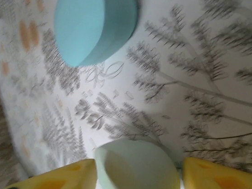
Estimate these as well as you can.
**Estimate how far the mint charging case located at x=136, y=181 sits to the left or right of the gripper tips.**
Left by 0.2 centimetres.

